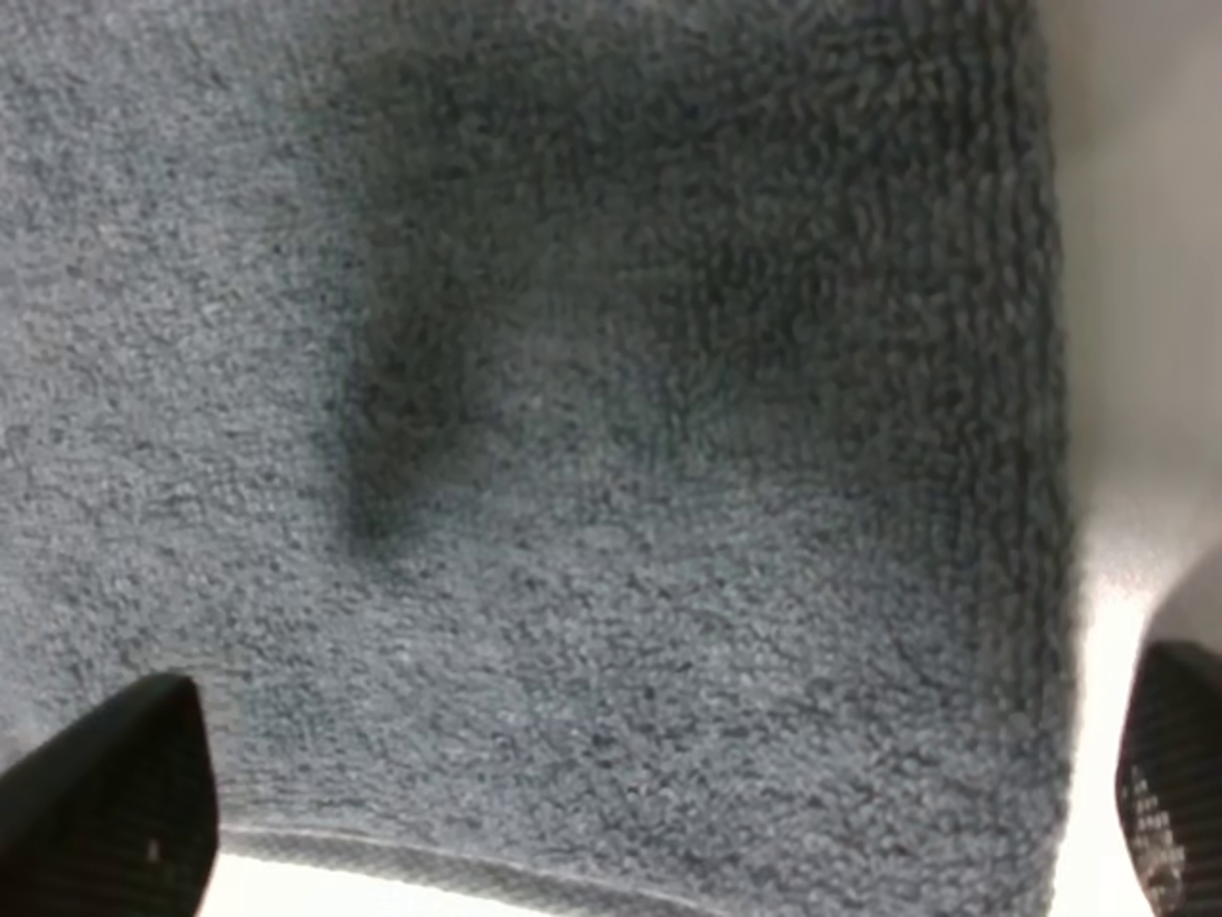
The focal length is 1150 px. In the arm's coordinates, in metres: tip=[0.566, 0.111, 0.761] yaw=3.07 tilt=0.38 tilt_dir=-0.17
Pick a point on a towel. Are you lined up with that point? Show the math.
Towel: at (575, 480)
Spot straight below the gripper: (694, 683)
Offset right in the image ~ -0.016 m
Offset up in the image ~ 0.023 m
Image right, in the arm's axes = (cos(yaw), sin(yaw)) = (cos(3.07), sin(3.07)) = (-0.997, 0.072)
Image up, in the arm's axes = (-sin(yaw), cos(yaw)) = (-0.072, -0.997)
Move = offset right * image right + offset up * image up = -0.016 * (-0.997, 0.072) + 0.023 * (-0.072, -0.997) = (0.014, -0.024) m
Goal = tip + move = (0.566, 0.111) + (0.014, -0.024) = (0.580, 0.087) m
Distance to move = sqrt(0.014**2 + (-0.024)**2) = 0.028 m
Lined up (within 0.02 m)? 0.028 >= 0.02, so no
